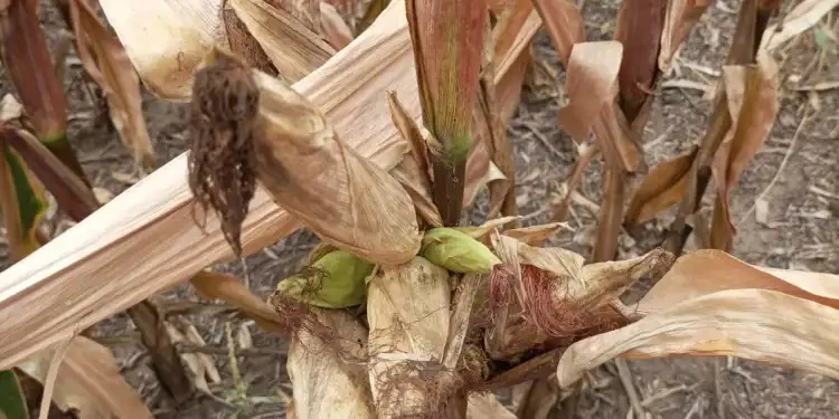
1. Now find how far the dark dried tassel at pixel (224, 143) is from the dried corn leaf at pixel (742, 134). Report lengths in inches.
approx. 32.8 in
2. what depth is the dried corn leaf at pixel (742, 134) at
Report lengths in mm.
approx. 1408 mm
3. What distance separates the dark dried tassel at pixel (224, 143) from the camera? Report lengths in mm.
approx. 705 mm
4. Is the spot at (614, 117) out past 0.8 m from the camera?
yep
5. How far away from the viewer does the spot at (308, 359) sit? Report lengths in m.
approx. 0.955 m
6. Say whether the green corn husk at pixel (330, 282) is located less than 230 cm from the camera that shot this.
yep
